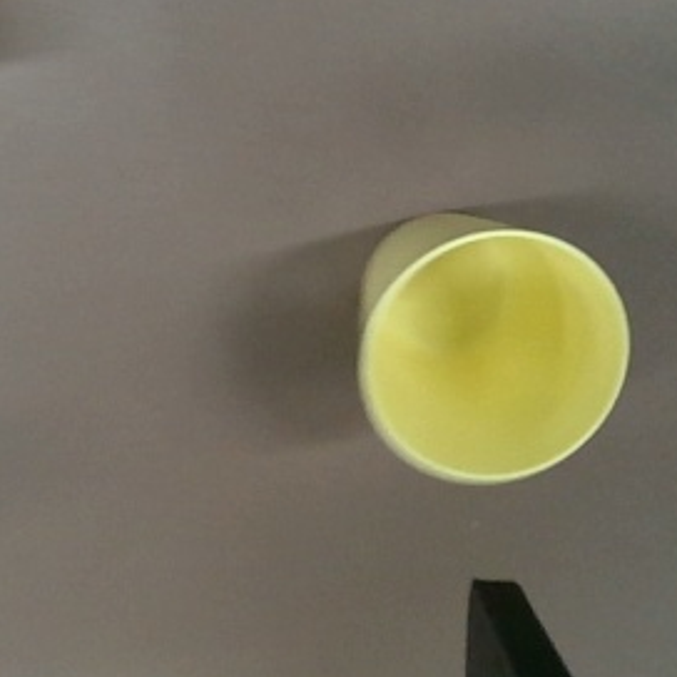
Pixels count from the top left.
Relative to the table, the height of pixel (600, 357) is 7.0 cm.
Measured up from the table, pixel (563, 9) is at 0.0 cm.
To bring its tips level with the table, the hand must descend 20.2 cm.
